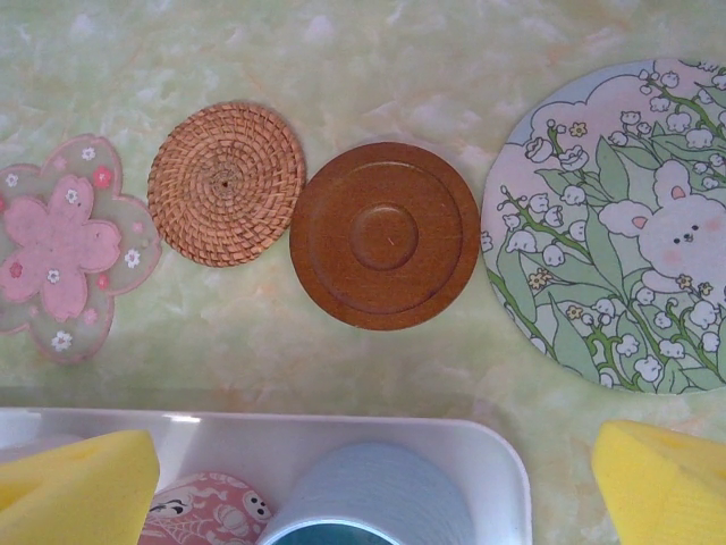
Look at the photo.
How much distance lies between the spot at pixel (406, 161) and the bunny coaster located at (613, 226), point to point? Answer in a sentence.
The estimated distance from the bunny coaster located at (613, 226) to the spot at pixel (406, 161) is 118mm.
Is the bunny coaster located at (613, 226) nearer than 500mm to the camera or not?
yes
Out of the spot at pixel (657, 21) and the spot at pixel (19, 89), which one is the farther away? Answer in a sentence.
Of the spot at pixel (657, 21) and the spot at pixel (19, 89), the more remote from the camera is the spot at pixel (19, 89).
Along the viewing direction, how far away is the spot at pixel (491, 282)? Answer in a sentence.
From where the picture was taken, the spot at pixel (491, 282) is about 246mm away.
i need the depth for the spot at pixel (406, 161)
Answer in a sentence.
The estimated depth of the spot at pixel (406, 161) from the camera is 254mm.
